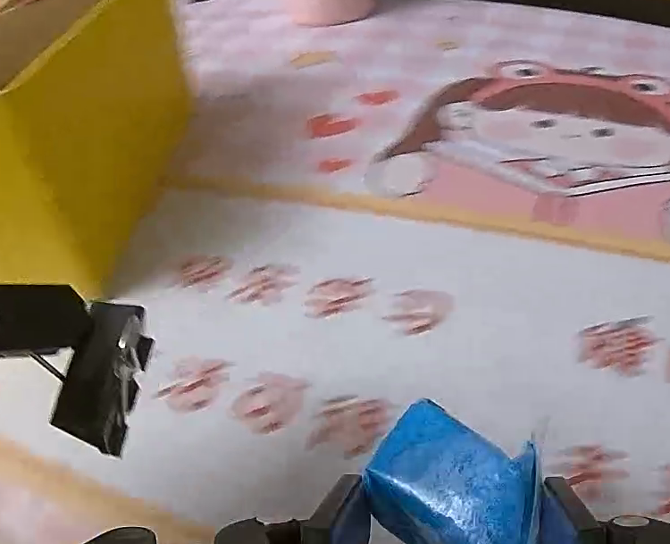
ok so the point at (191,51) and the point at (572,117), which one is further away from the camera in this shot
the point at (191,51)
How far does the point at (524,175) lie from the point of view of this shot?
around 35.7cm
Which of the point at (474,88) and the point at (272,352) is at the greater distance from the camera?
the point at (474,88)
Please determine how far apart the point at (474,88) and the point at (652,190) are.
around 16.0cm
